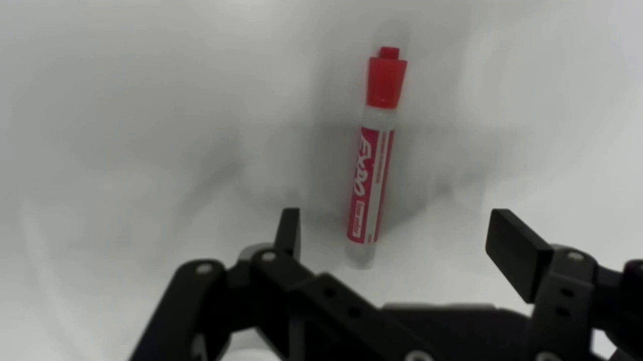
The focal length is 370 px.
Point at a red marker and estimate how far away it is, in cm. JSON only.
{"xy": [372, 165], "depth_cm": 17.6}
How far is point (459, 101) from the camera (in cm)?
19.3
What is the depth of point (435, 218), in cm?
21.9
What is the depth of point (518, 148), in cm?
21.0
